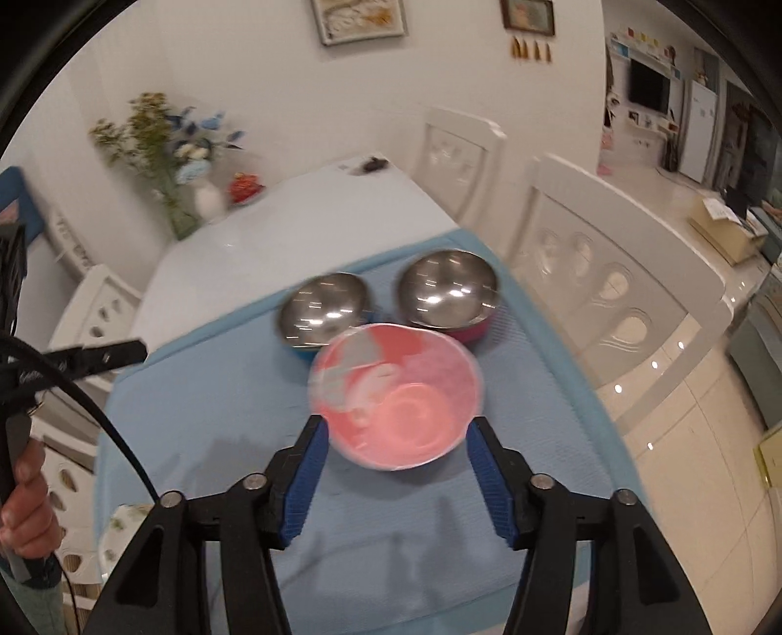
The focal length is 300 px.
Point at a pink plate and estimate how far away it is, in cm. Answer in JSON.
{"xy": [397, 393], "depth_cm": 32.7}
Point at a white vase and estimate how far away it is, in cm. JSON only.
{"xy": [210, 203], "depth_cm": 70.1}
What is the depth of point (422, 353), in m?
0.31
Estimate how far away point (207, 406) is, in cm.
35.0
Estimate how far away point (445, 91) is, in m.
0.72
